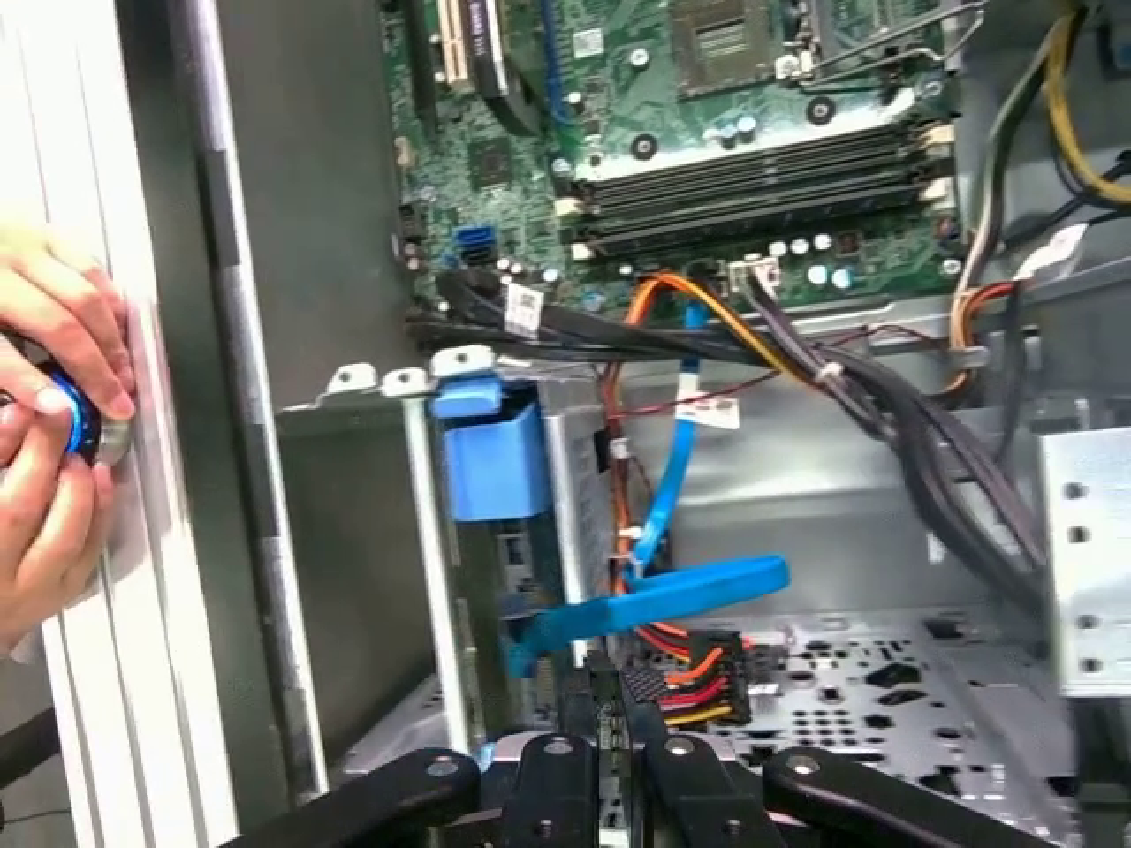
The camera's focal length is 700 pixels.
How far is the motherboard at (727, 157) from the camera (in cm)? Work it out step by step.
Real size ≈ 24.1 cm
Opposite edges: (396, 157), (951, 157)
Apparent size = 951 − 396 = 555 px
Distance from the camera = focal length × real size ÷ apparent size = 700 × 24.1 ÷ 555 = 30.4 cm
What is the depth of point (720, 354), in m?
0.26
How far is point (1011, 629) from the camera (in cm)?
28.7
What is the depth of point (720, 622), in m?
0.34
